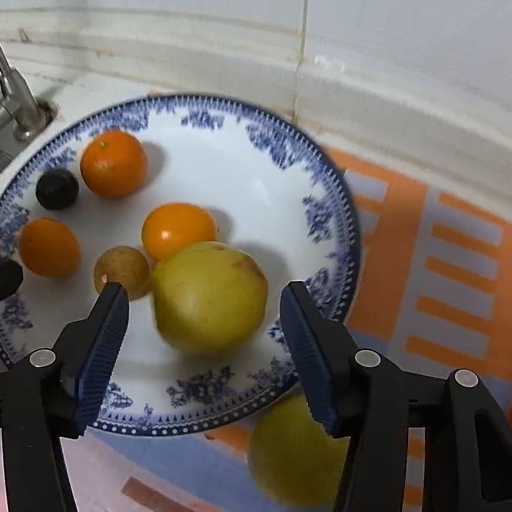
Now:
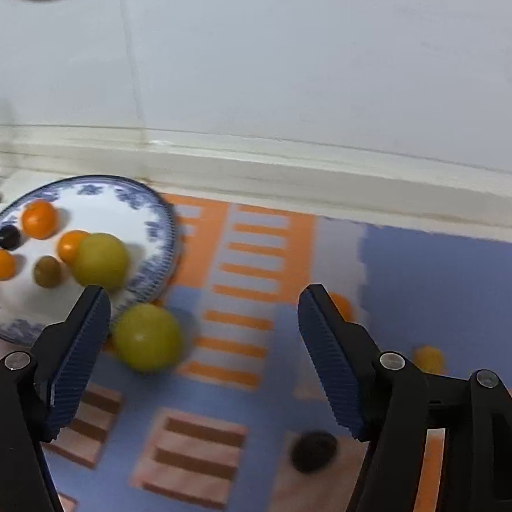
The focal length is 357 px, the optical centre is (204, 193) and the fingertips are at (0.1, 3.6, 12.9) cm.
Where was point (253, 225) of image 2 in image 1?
[456, 232]
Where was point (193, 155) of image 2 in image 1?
[378, 95]
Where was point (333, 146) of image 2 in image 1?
out of view
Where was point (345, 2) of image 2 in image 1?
out of view
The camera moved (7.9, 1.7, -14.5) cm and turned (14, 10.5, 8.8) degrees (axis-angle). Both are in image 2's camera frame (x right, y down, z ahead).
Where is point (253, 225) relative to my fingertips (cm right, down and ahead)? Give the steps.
Same point in image 1: (456, 232)
Lens distortion: too large to triangulate
Depth ≈ 33.7 cm
Right of the camera = (x - centre x) * depth / focal length = (253 - 204) * 33.7 / 357 = 4.6 cm
Down from the camera = (y - centre y) * depth / focal length = (225 - 193) * 33.7 / 357 = 3.0 cm
Offset = (right, down, depth) - fingertips = (4.6, 3.0, 33.7) - (0.1, 3.6, 12.9) = (4.5, -0.6, 20.8) cm
Between the fingers? no
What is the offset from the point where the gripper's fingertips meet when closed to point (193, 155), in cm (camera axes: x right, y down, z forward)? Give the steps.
Same point in image 1: (378, 95)
Lens distortion: too large to triangulate
Depth ≈ 37.3 cm
Right of the camera = (x - centre x) * depth / focal length = (193 - 204) * 37.3 / 357 = -1.1 cm
Down from the camera = (y - centre y) * depth / focal length = (155 - 193) * 37.3 / 357 = -4.0 cm
Offset = (right, down, depth) - fingertips = (-1.1, -4.0, 37.3) - (0.1, 3.6, 12.9) = (-1.2, -7.6, 24.4) cm
Between the fingers? no
